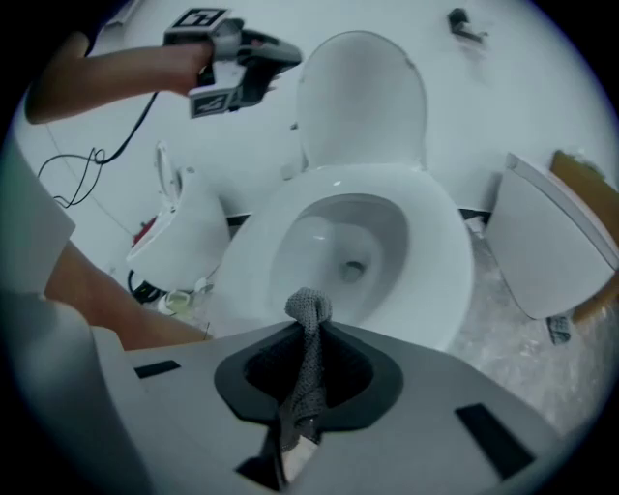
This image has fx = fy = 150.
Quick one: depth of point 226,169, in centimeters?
87.8

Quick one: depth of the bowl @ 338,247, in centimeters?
47.6

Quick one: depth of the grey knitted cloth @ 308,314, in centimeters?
9.9

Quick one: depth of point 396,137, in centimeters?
30.4

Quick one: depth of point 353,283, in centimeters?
44.7

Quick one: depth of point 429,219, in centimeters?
21.7

